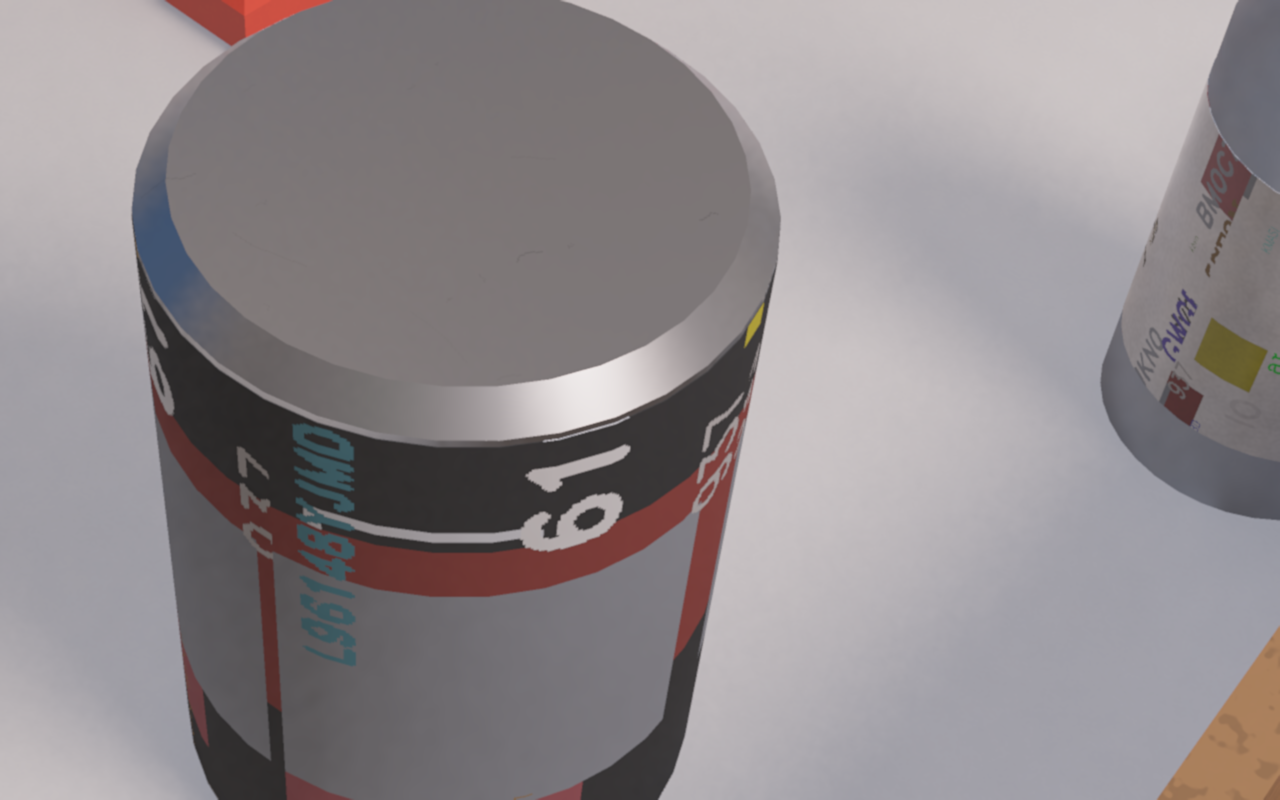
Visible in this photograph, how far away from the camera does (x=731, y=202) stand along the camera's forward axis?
9.86 inches

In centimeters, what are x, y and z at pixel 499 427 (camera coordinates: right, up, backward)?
(-1.5, -0.3, -22.9)

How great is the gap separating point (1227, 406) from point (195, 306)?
186mm

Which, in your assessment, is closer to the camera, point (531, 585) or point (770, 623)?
point (531, 585)

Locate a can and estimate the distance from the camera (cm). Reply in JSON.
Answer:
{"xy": [448, 396], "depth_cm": 22.9}

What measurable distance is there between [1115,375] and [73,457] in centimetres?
17.5

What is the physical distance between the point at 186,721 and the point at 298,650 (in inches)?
2.76

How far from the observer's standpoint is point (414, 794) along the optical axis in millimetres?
282

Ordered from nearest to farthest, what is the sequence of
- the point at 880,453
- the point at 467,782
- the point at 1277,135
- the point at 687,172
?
the point at 687,172 → the point at 467,782 → the point at 1277,135 → the point at 880,453

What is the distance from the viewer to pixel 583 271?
0.791ft

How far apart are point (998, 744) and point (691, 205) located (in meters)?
0.125

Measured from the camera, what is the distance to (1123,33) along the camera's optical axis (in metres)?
0.454

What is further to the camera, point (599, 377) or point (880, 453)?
point (880, 453)

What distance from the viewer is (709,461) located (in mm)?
257

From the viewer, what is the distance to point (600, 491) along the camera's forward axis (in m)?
0.242

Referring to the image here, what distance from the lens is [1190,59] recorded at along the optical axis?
0.450 metres

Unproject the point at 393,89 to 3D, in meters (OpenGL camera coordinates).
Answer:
(-0.029, 0.036, -0.258)

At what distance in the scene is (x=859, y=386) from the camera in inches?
15.07
